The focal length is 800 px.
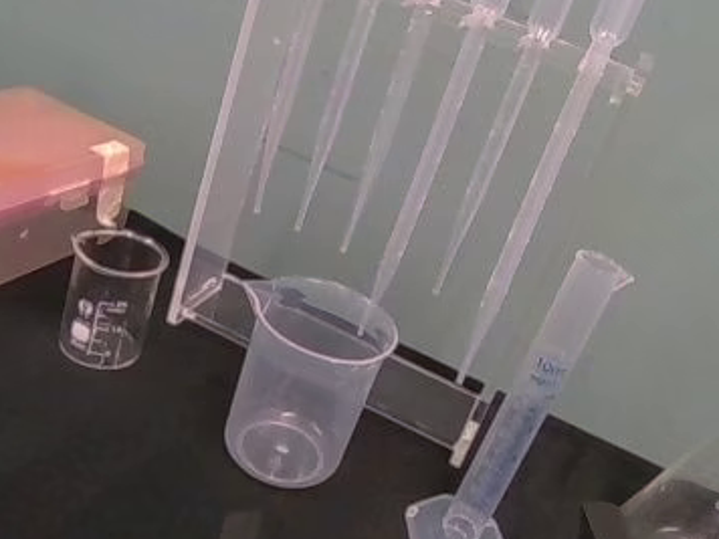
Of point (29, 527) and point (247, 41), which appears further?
point (247, 41)

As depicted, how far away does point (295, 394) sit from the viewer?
0.962ft

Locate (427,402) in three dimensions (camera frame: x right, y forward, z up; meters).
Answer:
(0.033, 0.383, -0.064)

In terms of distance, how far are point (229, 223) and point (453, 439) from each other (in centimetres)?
14.7

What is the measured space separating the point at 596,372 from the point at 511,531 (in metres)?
0.371

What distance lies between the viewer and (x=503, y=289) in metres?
0.343

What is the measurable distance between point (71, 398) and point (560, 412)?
487 millimetres

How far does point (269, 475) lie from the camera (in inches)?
12.24

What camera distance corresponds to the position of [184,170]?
2.486ft

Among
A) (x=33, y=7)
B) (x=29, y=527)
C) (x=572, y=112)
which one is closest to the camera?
(x=29, y=527)

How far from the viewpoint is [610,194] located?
619mm

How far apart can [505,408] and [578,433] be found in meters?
0.142

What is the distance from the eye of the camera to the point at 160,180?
77.3 centimetres

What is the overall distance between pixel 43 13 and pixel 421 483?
0.623m

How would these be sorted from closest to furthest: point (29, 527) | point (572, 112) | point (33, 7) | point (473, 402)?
point (29, 527) < point (572, 112) < point (473, 402) < point (33, 7)

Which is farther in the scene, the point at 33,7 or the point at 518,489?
the point at 33,7

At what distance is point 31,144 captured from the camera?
37.9 centimetres

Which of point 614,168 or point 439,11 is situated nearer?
point 439,11

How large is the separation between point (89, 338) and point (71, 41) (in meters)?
0.513

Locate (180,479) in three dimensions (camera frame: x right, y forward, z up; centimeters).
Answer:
(-6.7, 30.2, -7.9)

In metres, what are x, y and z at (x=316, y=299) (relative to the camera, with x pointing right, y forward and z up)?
(-0.018, 0.325, -0.012)

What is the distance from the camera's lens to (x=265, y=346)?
11.41 inches

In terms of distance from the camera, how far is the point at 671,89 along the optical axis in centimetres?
57.7
